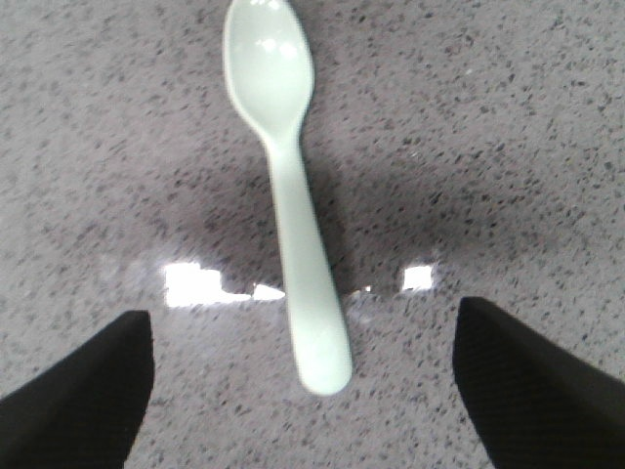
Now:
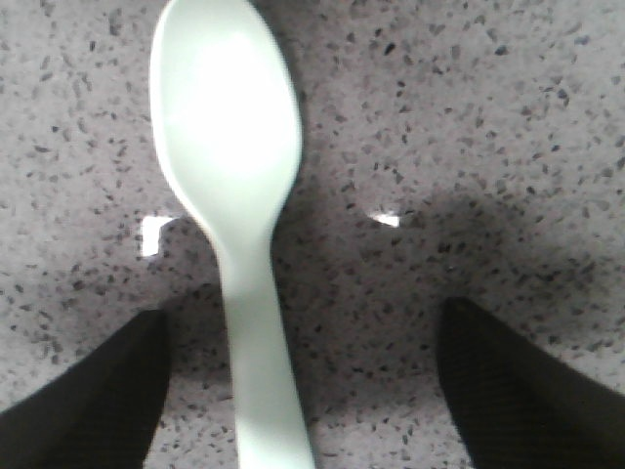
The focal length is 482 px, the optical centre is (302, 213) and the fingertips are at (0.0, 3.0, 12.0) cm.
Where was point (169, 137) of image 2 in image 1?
[234, 61]
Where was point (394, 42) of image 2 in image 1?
[364, 15]
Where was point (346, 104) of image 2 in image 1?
[338, 54]
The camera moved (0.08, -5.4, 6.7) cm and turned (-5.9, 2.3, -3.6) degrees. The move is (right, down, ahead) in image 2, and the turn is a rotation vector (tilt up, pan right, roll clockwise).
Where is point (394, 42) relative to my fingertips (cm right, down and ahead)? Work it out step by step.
Same point in image 1: (364, 15)
Lens distortion: small
Corrected for the turn = (364, 15) rotated by (5.9, -2.3, 3.6) degrees = (361, -41)
Disparity in y = -41 - 42 = -83 px
Pixels from centre = -41 - 213 = -254 px
Depth = (focal length * move down - pixels from centre * move ahead) / disparity = (482 * (-5.4) - (-254) * 6.7) / (-83) = (-2602.8 - (-1701.8)) / (-83) = -901 / (-83) = 10.9 cm
Right of the camera = (x - centre x) * depth / focal length = (394 - 302) * 10.9 / 482 = 2.1 cm
Down from the camera = (y - centre y) * depth / focal length = (42 - 213) * 10.9 / 482 = -3.9 cm
Offset = (right, down, depth) - fingertips = (2.1, -3.9, 10.9) - (0.0, 3.0, 12.0) = (2.1, -6.9, -1.1) cm
Is that point where the fingertips would close? no
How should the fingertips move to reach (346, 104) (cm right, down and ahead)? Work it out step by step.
Same point in image 1: (338, 54)
Lens distortion: small
Corrected for the turn = (338, 54) rotated by (5.9, -2.3, 3.6) degrees = (332, -1)
Disparity in y = -1 - 104 = -105 px
Pixels from centre = -1 - 213 = -214 px
Depth = (focal length * move down - pixels from centre * move ahead) / disparity = (482 * (-5.4) - (-214) * 6.7) / (-105) = (-2602.8 - (-1433.8)) / (-105) = -1169 / (-105) = 11.1 cm
Right of the camera = (x - centre x) * depth / focal length = (346 - 302) * 11.1 / 482 = 1.0 cm
Down from the camera = (y - centre y) * depth / focal length = (104 - 213) * 11.1 / 482 = -2.5 cm
Offset = (right, down, depth) - fingertips = (1.0, -2.5, 11.1) - (0.0, 3.0, 12.0) = (1.0, -5.5, -0.9) cm
Is that point where the fingertips would close? no
